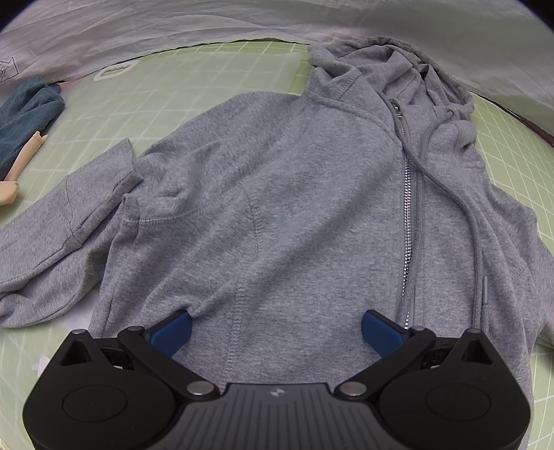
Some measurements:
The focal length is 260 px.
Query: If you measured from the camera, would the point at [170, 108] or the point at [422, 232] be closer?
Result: the point at [422, 232]
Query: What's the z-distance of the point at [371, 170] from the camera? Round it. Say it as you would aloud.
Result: sixteen centimetres
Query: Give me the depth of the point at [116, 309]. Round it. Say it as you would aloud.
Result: twelve centimetres
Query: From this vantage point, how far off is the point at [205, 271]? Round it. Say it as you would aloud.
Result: fourteen centimetres
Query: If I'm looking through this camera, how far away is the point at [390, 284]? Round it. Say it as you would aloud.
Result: fifteen centimetres
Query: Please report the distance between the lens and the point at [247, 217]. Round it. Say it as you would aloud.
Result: sixteen centimetres
